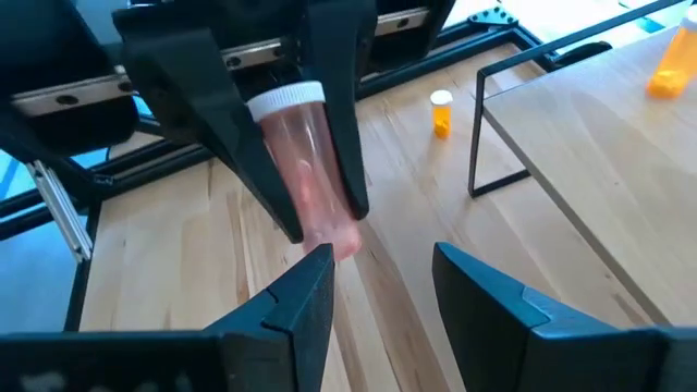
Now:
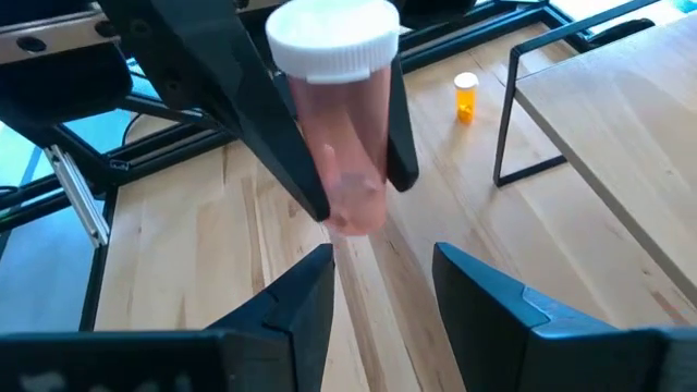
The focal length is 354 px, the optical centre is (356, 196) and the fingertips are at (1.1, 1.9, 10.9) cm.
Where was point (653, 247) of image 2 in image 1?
[604, 252]
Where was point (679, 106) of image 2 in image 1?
[625, 124]
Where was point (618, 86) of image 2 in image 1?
[574, 106]
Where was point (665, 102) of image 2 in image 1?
[614, 121]
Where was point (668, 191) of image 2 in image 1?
[615, 200]
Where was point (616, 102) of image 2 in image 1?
[573, 121]
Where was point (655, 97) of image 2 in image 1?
[605, 116]
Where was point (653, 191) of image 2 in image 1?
[604, 201]
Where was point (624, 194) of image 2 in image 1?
[579, 204]
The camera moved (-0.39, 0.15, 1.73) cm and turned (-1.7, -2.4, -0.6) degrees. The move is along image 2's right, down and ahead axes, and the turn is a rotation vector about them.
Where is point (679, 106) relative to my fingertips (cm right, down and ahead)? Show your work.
Same point in image 1: (625, 124)
Lens distortion: small
Corrected for the turn = (625, 124) rotated by (1.7, 2.4, 0.6) degrees = (652, 113)
Disparity in x = 652 - 679 = -27 px
Pixels from centre = 652 - 356 = 296 px
Depth = (focal length * move right - pixels from centre * move ahead) / disparity = (354 * (-0.39) - 296 * 1.73) / (-27) = (-138.06 - 512.08) / (-27) = -650.14 / (-27) = 24.1 cm
Right of the camera ≈ 22.2 cm
Down from the camera ≈ -6.2 cm
Offset = (right, down, depth) - fingertips = (22.2, -6.2, 24.1) - (1.1, 1.9, 10.9) = (21.1, -8.1, 13.2) cm
Between the fingers? no
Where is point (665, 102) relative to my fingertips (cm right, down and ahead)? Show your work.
Same point in image 1: (614, 121)
Lens distortion: small
Corrected for the turn = (614, 121) rotated by (1.7, 2.4, 0.6) degrees = (640, 110)
Disparity in x = 640 - 665 = -25 px
Pixels from centre = 640 - 356 = 284 px
Depth = (focal length * move right - pixels from centre * move ahead) / disparity = (354 * (-0.39) - 284 * 1.73) / (-25) = (-138.06 - 491.32) / (-25) = -629.38 / (-25) = 25.2 cm
Right of the camera ≈ 22.3 cm
Down from the camera ≈ -6.8 cm
Offset = (right, down, depth) - fingertips = (22.3, -6.8, 25.2) - (1.1, 1.9, 10.9) = (21.2, -8.7, 14.3) cm
Between the fingers? no
